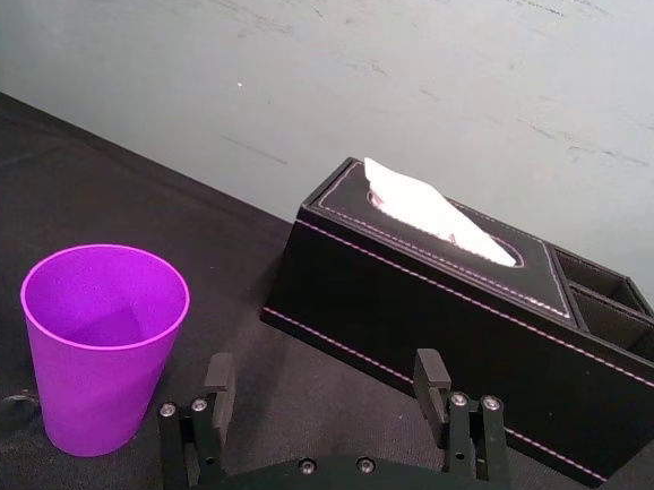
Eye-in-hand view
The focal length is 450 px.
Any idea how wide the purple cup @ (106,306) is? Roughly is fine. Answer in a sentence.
To grasp the purple cup @ (106,306), the gripper must open about 54 millimeters.

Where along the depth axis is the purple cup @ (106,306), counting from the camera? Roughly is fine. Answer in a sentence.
Looking through the camera, the purple cup @ (106,306) is about 217 millimeters away.

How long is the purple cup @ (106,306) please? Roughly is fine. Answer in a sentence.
Physically, the purple cup @ (106,306) is about 91 millimeters in length.

